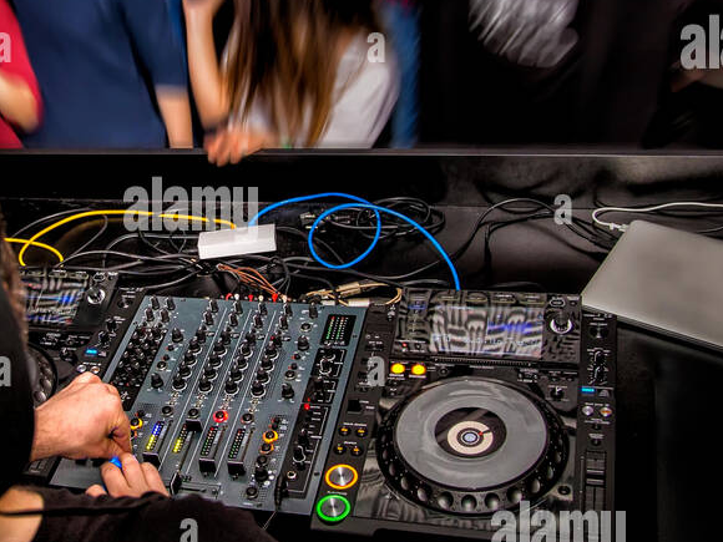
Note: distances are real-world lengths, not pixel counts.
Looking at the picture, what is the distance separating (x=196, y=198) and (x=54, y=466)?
31.8 inches

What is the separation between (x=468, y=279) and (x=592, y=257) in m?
0.23

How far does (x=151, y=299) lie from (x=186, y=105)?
475 millimetres

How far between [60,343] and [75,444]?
1.03 ft

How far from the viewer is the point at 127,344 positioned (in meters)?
1.54

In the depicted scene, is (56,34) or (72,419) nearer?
(72,419)

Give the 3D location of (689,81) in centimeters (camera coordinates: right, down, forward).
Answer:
(54, -32, 180)

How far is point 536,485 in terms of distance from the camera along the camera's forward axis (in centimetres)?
127

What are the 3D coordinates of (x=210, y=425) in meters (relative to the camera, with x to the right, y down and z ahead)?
(-0.21, 0.22, 1.38)

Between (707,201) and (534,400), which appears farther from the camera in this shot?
(707,201)

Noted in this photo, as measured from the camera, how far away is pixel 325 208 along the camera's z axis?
198 cm

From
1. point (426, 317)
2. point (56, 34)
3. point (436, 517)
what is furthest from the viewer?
point (56, 34)

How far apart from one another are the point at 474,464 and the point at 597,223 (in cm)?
77

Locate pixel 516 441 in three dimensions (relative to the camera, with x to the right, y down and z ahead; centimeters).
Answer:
(19, 22, 132)

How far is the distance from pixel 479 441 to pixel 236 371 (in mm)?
371

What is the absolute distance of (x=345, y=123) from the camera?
75.7 inches

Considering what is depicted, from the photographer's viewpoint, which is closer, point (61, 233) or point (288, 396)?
point (288, 396)

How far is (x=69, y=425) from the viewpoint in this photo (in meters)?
1.31

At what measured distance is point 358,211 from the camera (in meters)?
1.98

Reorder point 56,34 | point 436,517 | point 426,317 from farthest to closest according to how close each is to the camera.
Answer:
1. point 56,34
2. point 426,317
3. point 436,517

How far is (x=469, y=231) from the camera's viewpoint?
1.93 metres

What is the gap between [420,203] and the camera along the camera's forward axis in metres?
1.98

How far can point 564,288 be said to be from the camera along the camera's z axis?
179 centimetres
